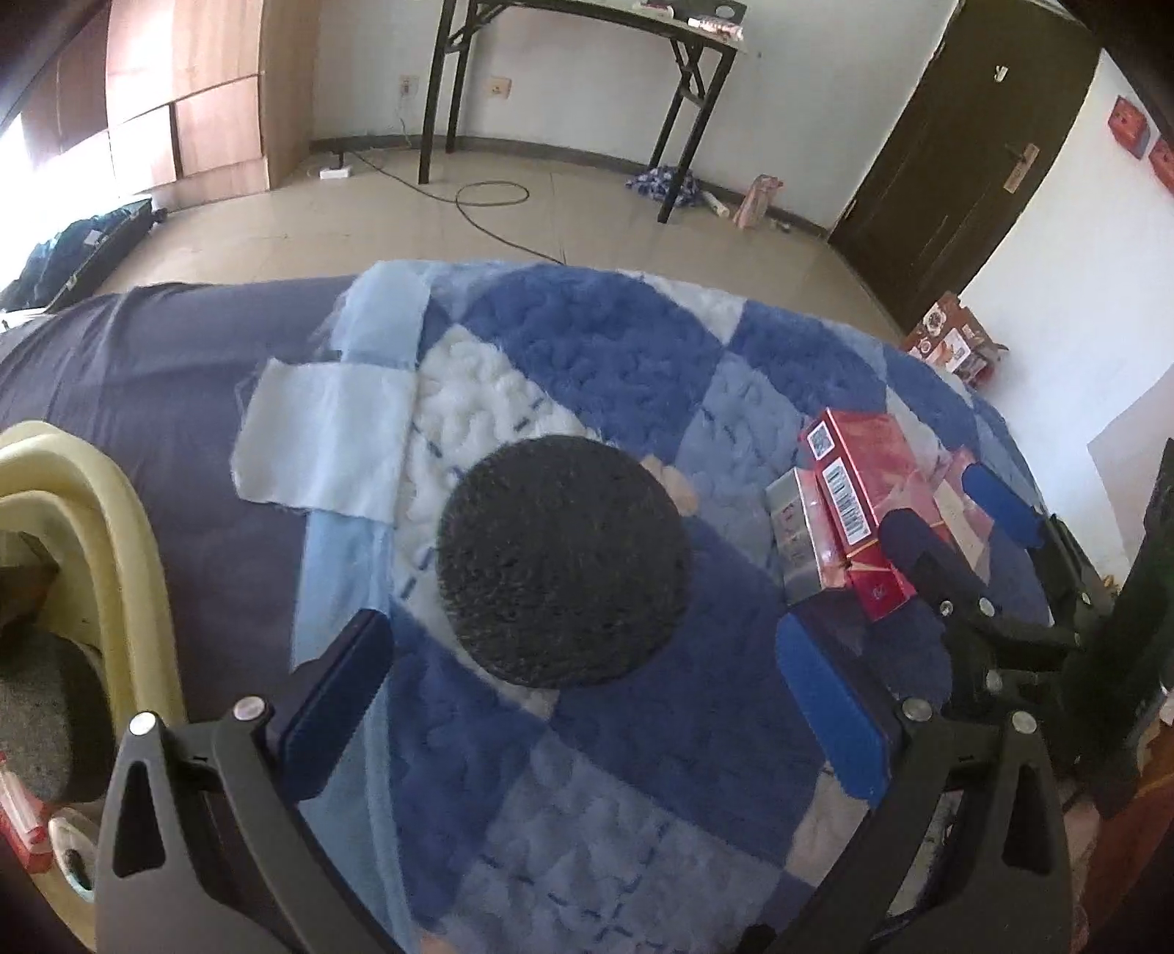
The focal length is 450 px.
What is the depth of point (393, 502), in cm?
14.3
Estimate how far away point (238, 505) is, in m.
0.128
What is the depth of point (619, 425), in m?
0.178
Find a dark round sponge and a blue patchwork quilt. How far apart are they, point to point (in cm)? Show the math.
Dark round sponge: at (564, 551), depth ≈ 10.3 cm
Blue patchwork quilt: at (670, 806), depth ≈ 11.8 cm
Difference in the image plane ≈ 9.6 cm
Depth difference = 11.8 - 10.3 = 1.5 cm
Total distance = √(difference in the image plane² + depth difference²) = √(9.6² + 1.5²) = 9.7 cm
